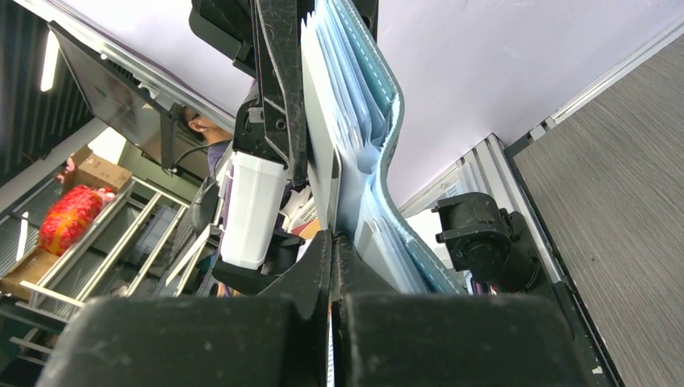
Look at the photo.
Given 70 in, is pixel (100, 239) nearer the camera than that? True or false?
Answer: false
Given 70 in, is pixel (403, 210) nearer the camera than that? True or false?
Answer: true
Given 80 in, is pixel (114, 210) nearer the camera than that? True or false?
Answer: false
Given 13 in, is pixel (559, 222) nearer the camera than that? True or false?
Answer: false
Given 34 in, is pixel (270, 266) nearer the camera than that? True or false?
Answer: true
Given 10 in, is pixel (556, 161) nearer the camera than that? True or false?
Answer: false
